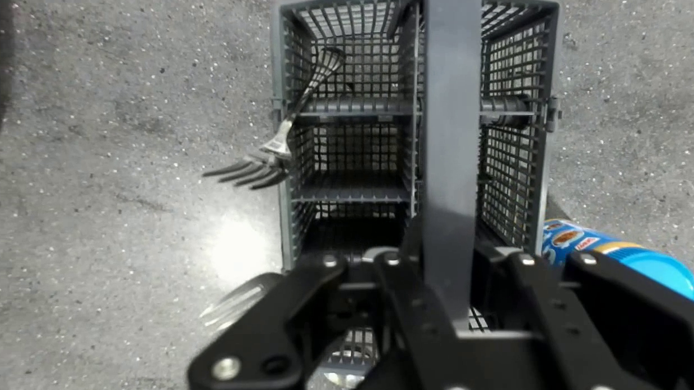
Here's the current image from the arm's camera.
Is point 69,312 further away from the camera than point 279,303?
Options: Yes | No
Yes
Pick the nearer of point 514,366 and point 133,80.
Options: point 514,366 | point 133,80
point 514,366
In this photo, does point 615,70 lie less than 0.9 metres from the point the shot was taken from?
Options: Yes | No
Yes
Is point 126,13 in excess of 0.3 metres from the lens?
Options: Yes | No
Yes
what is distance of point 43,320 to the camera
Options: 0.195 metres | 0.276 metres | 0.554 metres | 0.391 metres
0.391 metres
